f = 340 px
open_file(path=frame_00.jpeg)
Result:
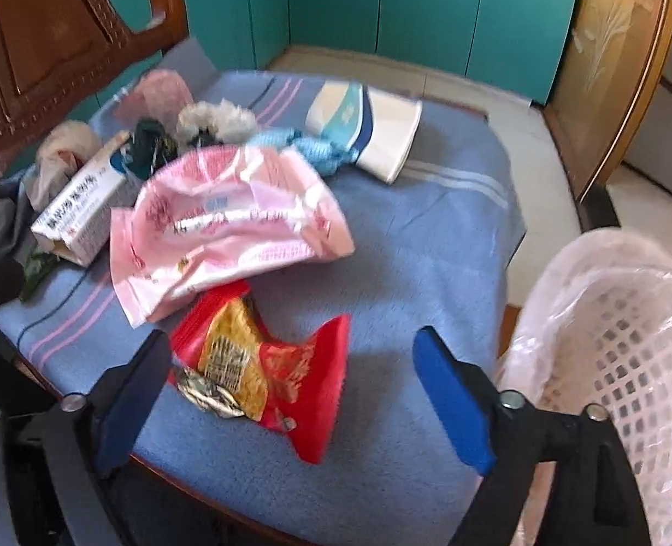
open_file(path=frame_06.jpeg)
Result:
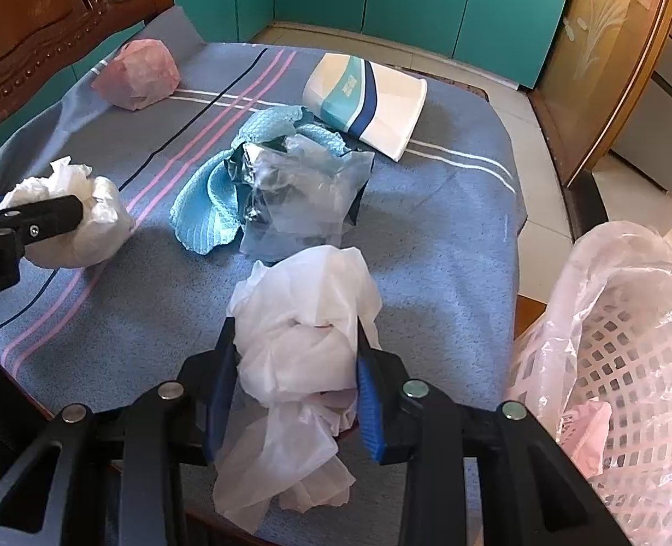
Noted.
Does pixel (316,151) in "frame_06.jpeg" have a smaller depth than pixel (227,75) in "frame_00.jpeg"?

yes

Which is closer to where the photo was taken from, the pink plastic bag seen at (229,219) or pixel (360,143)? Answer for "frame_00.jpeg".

the pink plastic bag seen at (229,219)

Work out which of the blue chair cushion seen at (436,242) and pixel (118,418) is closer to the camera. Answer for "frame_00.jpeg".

pixel (118,418)

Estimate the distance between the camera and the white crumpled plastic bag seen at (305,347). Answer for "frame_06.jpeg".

96 millimetres

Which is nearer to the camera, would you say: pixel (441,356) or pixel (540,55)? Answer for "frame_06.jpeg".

pixel (441,356)

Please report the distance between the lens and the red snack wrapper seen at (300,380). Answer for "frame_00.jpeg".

145 millimetres

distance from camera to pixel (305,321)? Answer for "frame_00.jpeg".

187 millimetres

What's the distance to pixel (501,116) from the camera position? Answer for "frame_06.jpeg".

1121 millimetres

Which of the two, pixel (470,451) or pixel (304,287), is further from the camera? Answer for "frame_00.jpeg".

pixel (304,287)

